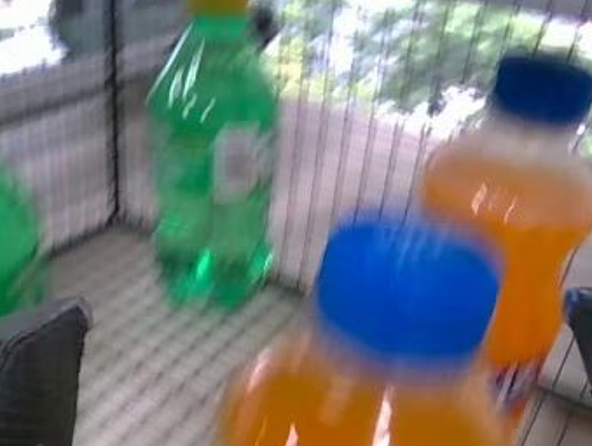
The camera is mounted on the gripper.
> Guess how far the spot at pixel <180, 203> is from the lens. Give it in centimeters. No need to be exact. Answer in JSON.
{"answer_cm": 33}
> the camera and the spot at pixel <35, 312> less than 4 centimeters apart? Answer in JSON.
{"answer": false}
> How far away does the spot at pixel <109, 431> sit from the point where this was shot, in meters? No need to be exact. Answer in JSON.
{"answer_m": 0.28}
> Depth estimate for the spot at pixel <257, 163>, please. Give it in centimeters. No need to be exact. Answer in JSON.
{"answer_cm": 33}
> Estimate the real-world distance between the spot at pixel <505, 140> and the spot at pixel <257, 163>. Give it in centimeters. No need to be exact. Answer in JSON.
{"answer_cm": 14}
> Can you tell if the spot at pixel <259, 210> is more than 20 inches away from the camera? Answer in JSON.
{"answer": false}
